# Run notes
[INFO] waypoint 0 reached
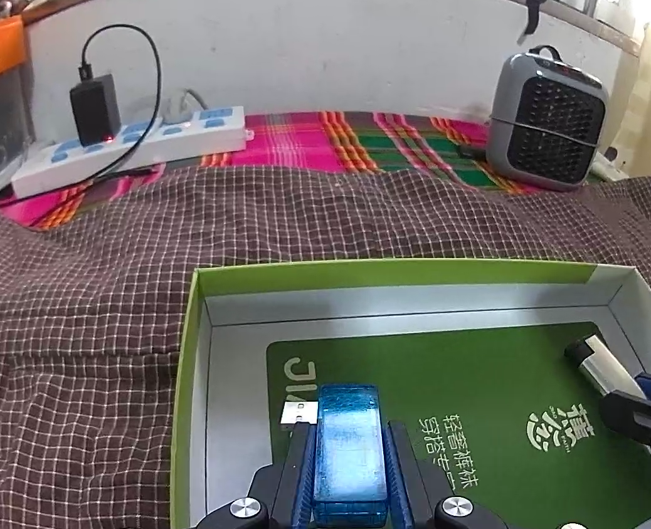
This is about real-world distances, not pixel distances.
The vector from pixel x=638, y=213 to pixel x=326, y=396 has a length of thirty-eight centimetres.
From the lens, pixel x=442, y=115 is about forty-nine centimetres away.
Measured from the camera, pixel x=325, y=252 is twenty-two centimetres away.
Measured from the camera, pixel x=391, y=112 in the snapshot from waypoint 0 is fifty centimetres away.
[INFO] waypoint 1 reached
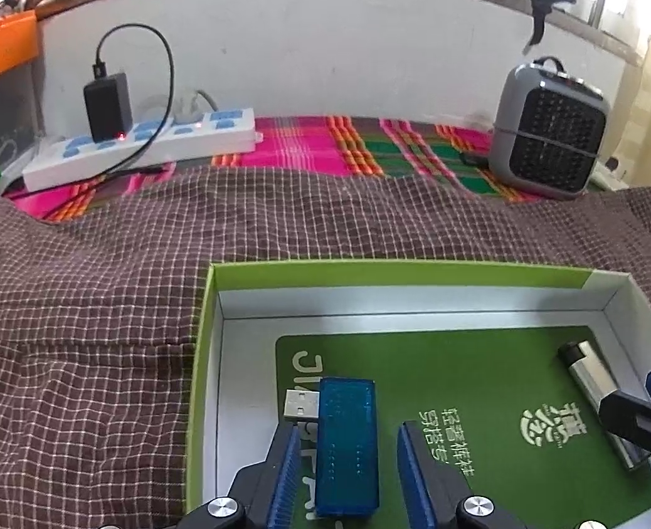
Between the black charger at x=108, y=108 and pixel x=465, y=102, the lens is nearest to the black charger at x=108, y=108.
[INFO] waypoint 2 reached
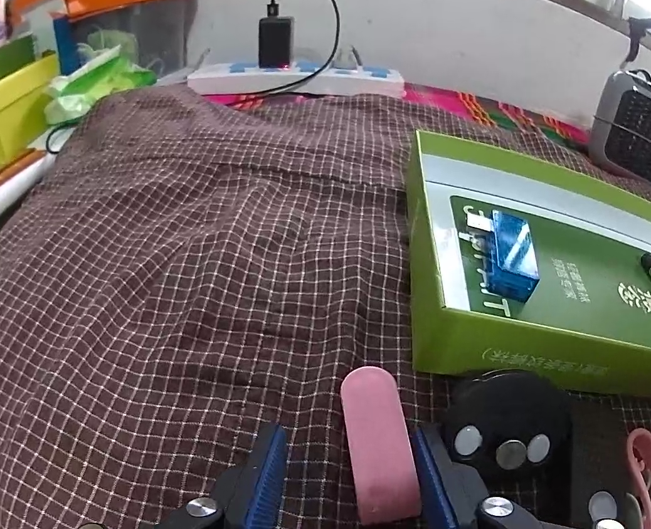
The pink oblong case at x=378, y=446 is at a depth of ten centimetres.
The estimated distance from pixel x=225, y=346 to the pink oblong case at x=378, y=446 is seven centimetres.
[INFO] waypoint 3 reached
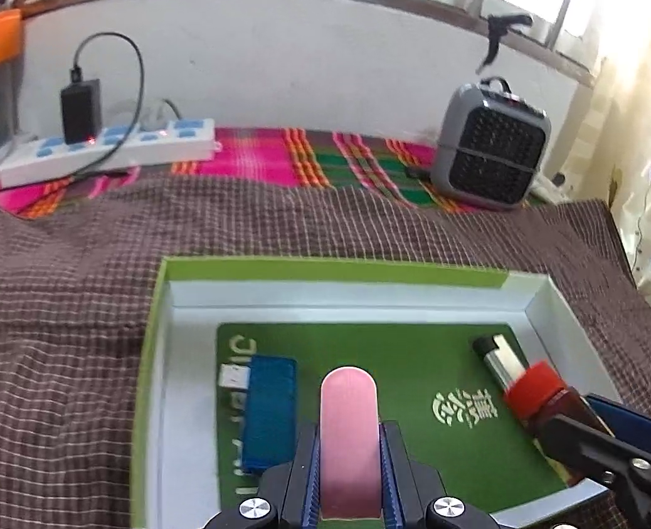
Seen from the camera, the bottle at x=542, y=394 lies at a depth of fourteen centimetres.
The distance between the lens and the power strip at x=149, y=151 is thirty-six centimetres.
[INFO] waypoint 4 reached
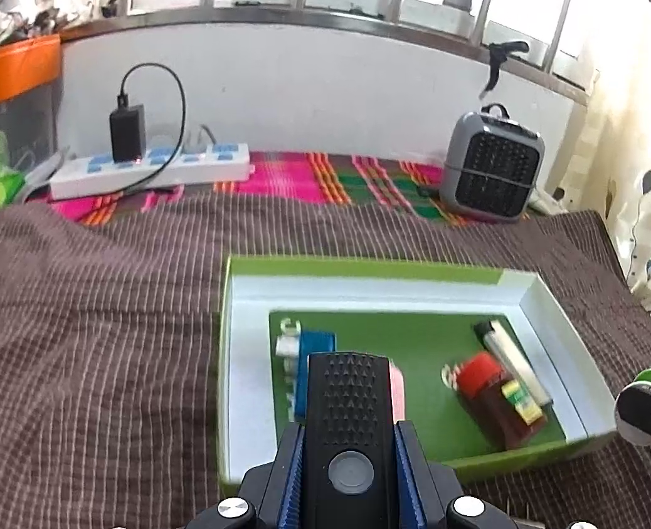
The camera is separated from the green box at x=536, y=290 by twenty-eight centimetres.
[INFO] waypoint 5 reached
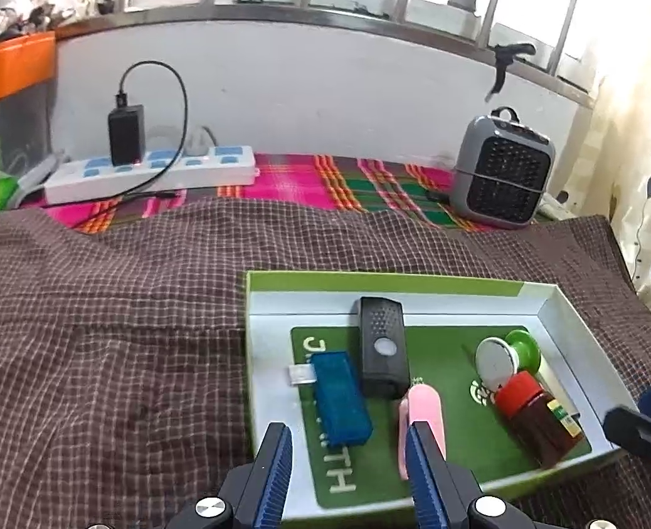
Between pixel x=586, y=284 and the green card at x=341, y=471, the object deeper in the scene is pixel x=586, y=284.
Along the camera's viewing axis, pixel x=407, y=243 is thirty-three centimetres out.
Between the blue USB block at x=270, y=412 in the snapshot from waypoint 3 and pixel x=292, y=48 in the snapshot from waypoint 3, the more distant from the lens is pixel x=292, y=48 in the snapshot from waypoint 3.
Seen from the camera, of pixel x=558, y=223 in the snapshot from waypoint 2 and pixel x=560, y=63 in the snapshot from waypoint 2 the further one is pixel x=560, y=63 in the snapshot from waypoint 2.
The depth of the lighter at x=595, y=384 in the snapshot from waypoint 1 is fifteen centimetres.
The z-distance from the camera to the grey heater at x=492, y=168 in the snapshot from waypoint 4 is forty-two centimetres.
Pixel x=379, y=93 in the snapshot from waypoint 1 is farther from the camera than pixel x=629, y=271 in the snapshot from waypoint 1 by twenty-four centimetres.
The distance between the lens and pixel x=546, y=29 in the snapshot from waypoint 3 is forty-seven centimetres.
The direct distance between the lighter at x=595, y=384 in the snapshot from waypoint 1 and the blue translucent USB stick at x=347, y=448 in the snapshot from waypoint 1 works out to thirteen centimetres.
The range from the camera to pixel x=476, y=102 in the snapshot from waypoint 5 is fifty-five centimetres.
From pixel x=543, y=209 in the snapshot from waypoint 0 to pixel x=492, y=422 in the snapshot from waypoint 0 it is twenty-two centimetres.
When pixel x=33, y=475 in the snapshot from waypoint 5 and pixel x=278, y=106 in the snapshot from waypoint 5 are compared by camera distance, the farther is pixel x=278, y=106 in the snapshot from waypoint 5.
